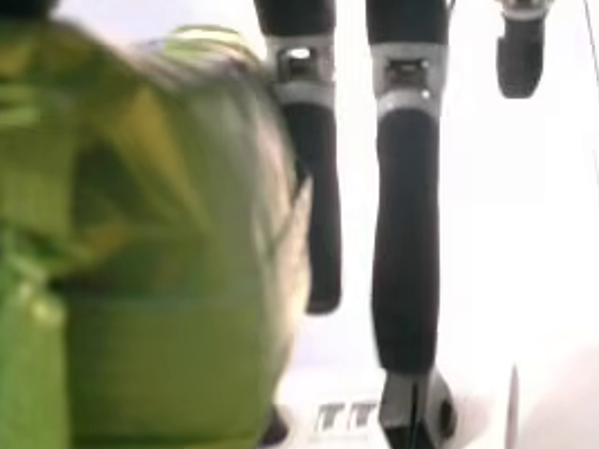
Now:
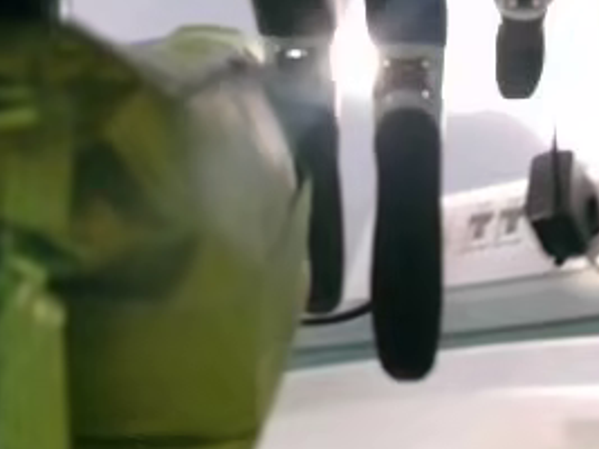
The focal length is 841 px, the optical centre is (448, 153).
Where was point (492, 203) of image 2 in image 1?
[343, 395]
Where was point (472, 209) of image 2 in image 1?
[322, 400]
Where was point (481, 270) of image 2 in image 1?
out of view
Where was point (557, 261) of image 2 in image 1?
out of view
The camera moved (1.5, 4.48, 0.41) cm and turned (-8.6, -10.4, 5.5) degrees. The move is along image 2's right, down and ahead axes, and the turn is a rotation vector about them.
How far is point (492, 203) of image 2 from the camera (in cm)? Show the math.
In image 1: (343, 395)
Lens distortion: too large to triangulate
Depth by eye ≈ 57.9 cm
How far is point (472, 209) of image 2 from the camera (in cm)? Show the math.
In image 1: (322, 400)
Lens distortion: too large to triangulate
Depth by eye ≈ 58.9 cm
